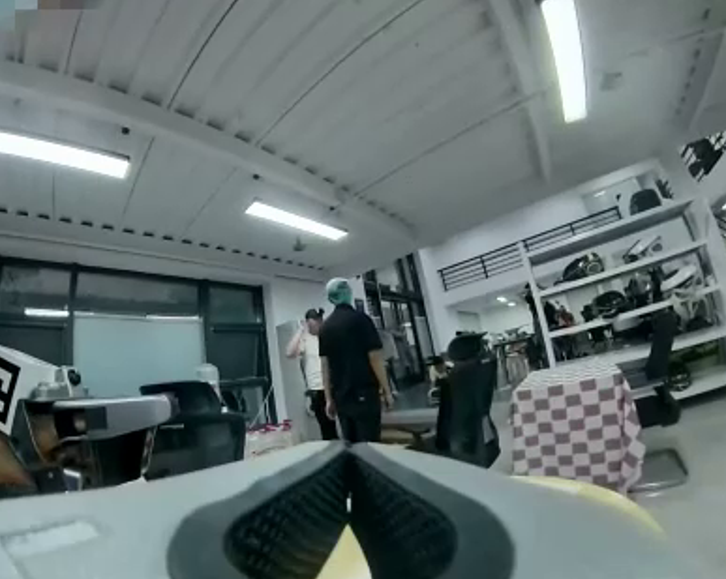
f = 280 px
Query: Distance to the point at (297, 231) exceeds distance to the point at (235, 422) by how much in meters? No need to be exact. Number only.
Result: 2.7
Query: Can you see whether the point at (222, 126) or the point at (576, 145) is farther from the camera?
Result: point at (576, 145)
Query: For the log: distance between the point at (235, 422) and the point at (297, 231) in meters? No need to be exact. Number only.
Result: 3.0
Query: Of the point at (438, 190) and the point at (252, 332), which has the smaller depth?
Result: point at (438, 190)
